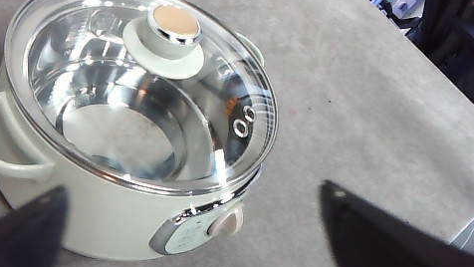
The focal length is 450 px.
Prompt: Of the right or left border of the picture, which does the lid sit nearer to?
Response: left

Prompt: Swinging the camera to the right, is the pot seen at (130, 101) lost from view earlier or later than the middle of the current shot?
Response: earlier

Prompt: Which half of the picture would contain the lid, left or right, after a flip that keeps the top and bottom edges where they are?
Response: right

